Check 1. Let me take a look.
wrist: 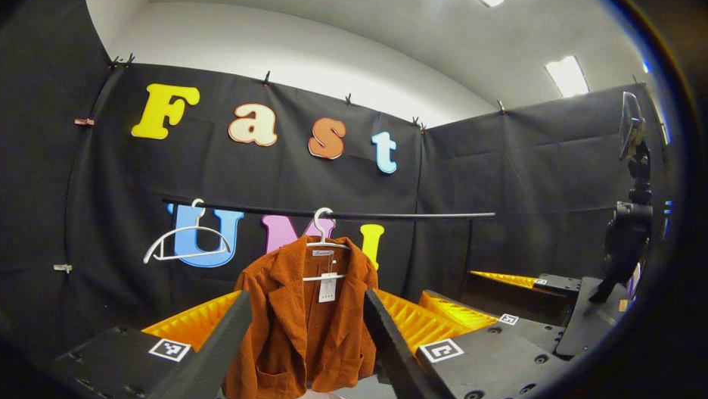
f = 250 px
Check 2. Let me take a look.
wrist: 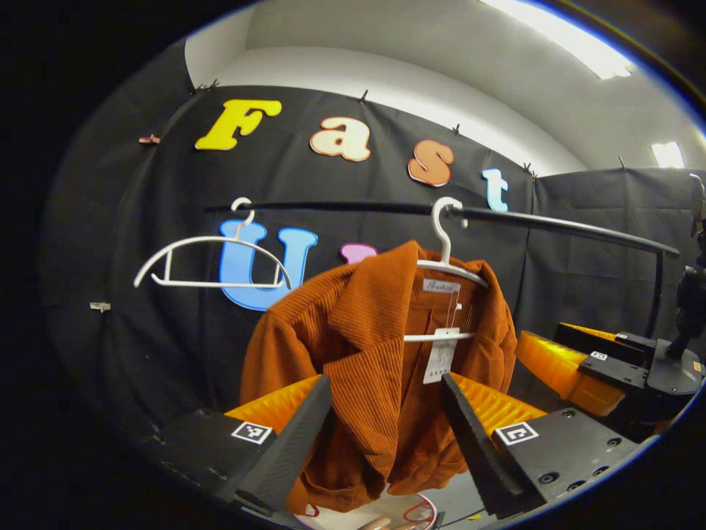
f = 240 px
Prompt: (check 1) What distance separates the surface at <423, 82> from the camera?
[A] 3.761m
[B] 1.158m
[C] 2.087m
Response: C

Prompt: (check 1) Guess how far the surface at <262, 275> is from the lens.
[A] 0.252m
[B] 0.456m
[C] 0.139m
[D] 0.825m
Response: B

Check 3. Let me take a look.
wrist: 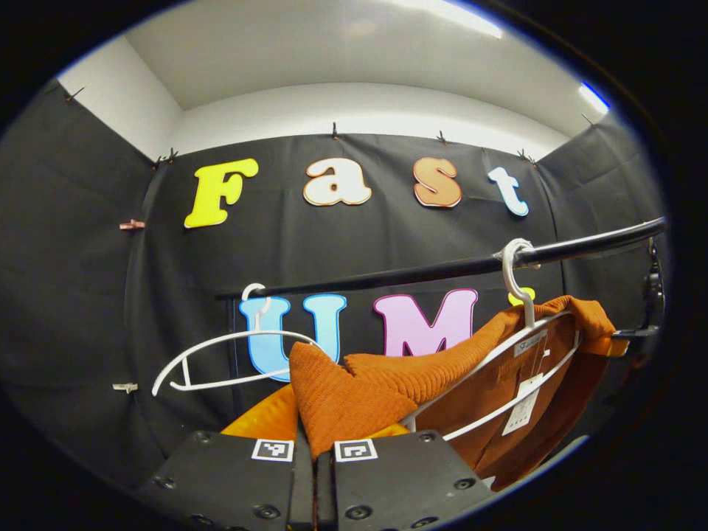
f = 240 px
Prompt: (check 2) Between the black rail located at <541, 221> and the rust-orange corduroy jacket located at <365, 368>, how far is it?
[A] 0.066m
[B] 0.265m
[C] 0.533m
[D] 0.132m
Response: B

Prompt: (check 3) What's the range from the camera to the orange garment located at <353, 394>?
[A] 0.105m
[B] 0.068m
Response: A

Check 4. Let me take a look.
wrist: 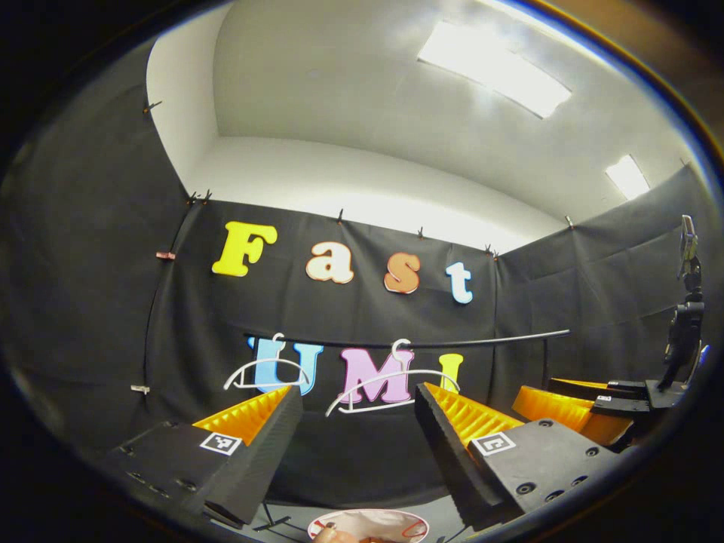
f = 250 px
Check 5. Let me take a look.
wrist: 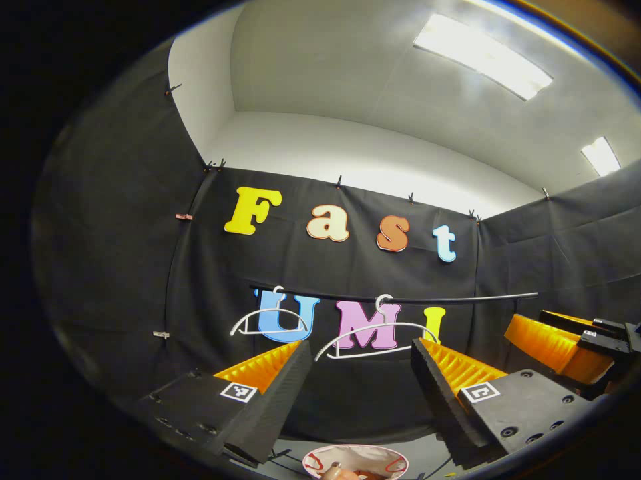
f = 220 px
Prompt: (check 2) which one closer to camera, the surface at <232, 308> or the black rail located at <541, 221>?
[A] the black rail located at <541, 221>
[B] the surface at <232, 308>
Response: A

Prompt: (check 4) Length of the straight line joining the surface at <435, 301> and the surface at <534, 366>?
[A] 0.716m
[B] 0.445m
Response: A

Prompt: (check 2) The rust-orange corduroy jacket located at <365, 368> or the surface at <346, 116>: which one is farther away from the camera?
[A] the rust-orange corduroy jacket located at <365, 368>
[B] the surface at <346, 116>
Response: B

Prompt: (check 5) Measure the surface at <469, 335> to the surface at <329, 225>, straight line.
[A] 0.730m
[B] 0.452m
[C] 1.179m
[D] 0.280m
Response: C

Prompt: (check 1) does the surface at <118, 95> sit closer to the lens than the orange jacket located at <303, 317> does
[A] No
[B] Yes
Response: A

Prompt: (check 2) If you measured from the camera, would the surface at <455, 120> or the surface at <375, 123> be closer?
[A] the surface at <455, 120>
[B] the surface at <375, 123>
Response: B

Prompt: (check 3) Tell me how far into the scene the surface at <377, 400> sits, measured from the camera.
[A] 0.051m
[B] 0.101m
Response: B

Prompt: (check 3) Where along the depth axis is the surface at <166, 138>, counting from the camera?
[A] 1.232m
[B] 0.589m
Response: A

